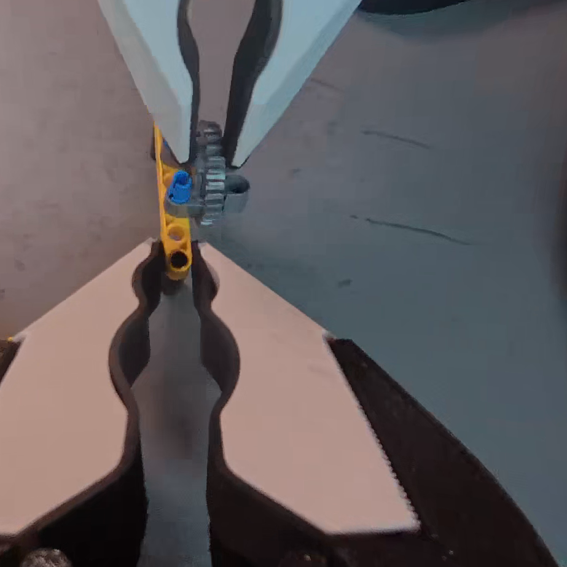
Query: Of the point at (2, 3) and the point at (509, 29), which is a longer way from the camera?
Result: The point at (509, 29)
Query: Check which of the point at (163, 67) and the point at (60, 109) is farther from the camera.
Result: The point at (60, 109)
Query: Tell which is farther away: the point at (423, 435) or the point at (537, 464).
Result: The point at (537, 464)
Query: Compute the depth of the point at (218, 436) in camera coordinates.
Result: Around 0.076 metres
